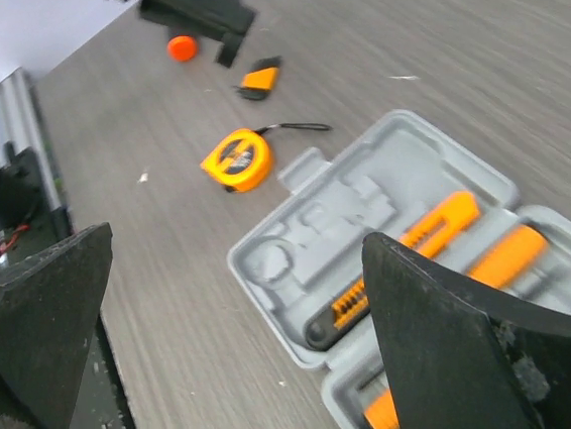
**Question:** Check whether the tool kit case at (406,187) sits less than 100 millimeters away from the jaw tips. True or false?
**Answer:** false

